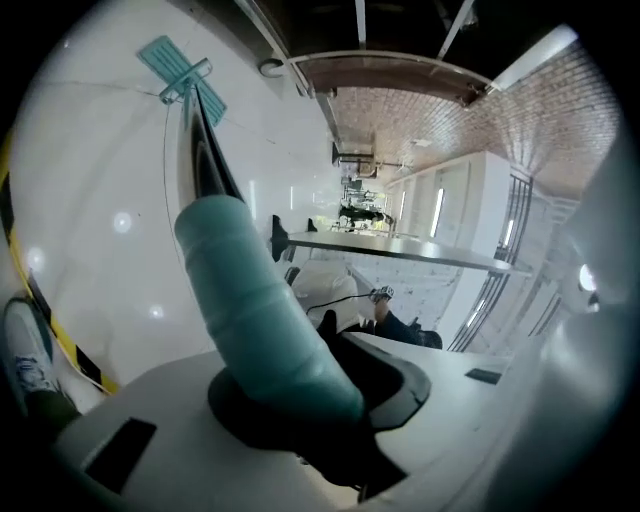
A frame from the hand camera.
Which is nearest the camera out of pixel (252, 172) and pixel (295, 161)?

Pixel (252, 172).

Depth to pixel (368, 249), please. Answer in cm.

70 cm.

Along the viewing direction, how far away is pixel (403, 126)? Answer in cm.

132 cm.

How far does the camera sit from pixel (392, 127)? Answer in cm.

140 cm.

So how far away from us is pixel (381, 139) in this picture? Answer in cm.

175 cm.

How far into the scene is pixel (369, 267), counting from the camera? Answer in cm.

153 cm.

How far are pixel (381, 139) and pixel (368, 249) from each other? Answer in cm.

204 cm.

